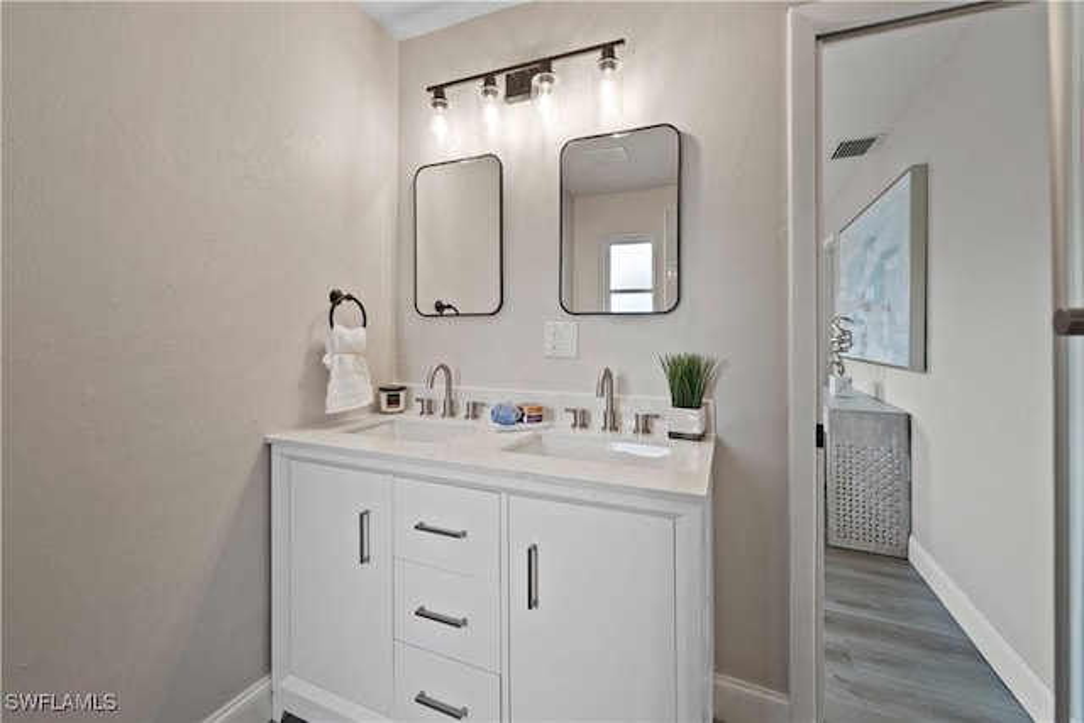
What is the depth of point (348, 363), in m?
1.608
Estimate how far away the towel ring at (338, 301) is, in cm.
166.6
